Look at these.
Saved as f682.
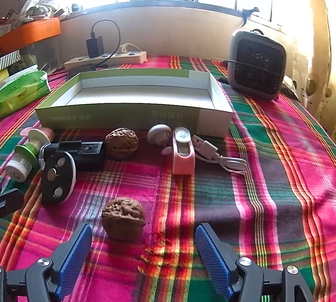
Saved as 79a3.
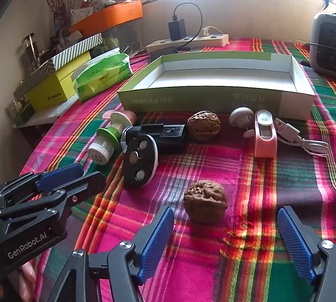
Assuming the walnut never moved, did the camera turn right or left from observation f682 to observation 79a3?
left
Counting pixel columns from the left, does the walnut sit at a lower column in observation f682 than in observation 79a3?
yes
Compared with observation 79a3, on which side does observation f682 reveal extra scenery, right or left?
right
